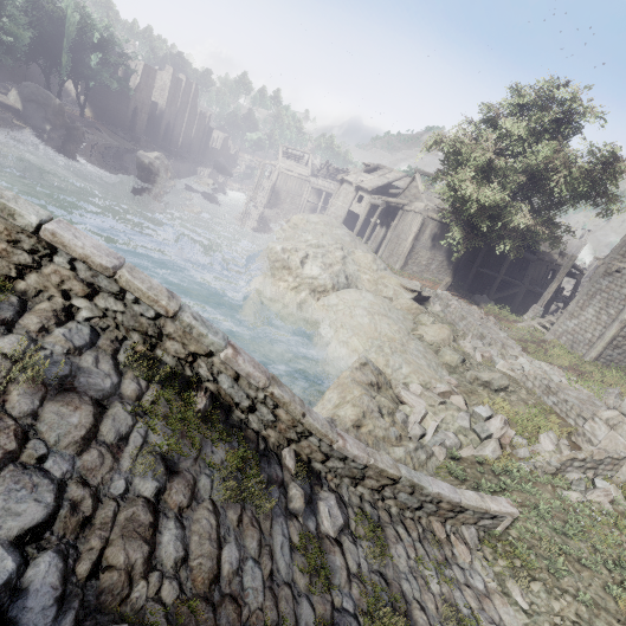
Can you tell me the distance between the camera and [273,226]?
40600mm

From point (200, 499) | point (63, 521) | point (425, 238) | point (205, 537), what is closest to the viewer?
point (63, 521)

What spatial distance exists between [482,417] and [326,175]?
6172cm

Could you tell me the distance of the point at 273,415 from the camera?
5049 mm

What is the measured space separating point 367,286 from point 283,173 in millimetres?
42760

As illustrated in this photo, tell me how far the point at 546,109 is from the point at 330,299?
1758 centimetres

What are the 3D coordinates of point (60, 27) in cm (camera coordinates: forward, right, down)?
(3985, -2558, -2891)

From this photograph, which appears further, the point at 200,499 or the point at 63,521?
the point at 200,499

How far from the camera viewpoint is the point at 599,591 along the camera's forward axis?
20.5 feet

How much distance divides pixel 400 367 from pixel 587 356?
1185 centimetres

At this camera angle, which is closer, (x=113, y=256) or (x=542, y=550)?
(x=113, y=256)

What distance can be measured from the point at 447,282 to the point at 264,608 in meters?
27.0

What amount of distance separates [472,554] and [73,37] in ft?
166

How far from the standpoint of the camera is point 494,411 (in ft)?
35.2

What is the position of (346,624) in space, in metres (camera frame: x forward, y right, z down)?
(3.81, 0.34, 3.23)

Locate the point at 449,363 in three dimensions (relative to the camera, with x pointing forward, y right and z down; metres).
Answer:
(13.33, 4.84, 1.82)

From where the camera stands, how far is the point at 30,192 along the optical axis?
20226 mm

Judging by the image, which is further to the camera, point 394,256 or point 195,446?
point 394,256

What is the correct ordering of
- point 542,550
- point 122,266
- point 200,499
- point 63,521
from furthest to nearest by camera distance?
1. point 542,550
2. point 122,266
3. point 200,499
4. point 63,521

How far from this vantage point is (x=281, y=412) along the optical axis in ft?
16.5

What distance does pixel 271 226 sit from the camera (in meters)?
40.6

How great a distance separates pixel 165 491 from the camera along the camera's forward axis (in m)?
3.19

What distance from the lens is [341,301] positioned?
56.1 feet
